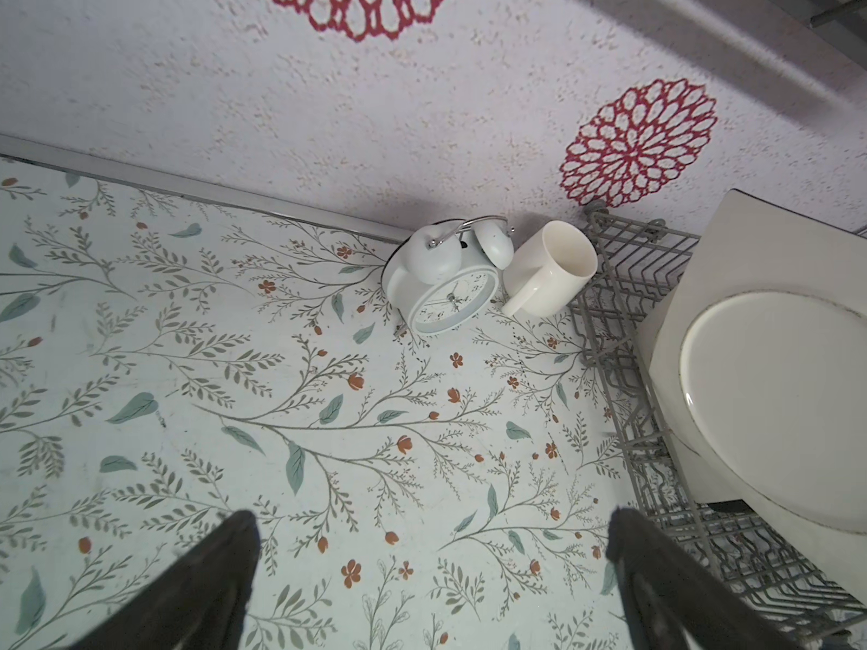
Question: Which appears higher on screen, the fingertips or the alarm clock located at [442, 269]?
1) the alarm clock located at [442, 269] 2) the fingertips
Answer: 1) the alarm clock located at [442, 269]

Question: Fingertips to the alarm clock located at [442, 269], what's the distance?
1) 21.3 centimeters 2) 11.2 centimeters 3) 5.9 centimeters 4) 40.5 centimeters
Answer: 1) 21.3 centimeters

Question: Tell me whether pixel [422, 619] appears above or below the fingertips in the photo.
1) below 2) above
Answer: 1) below

